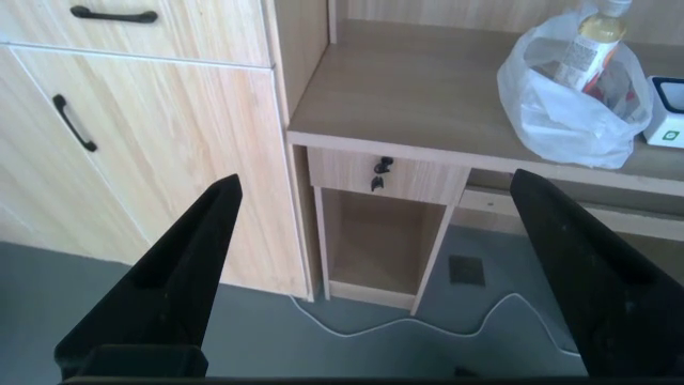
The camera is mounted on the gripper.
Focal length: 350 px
Taking the bag @ (575,95) as the reference, how far behind it is the lock @ (376,174) in depth? Answer in a sentence.
The lock @ (376,174) is farther from the camera than the bag @ (575,95) by 14.8 centimetres.
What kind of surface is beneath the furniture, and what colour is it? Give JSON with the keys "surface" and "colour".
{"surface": "floor", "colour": "grey"}
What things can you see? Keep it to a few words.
Cabinets, desk, plastic bag, bottle, white device, cable, keys
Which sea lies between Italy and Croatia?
The Adriatic Sea lies between Italy and Croatia.
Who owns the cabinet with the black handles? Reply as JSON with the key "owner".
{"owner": "can't tell from the photo"}
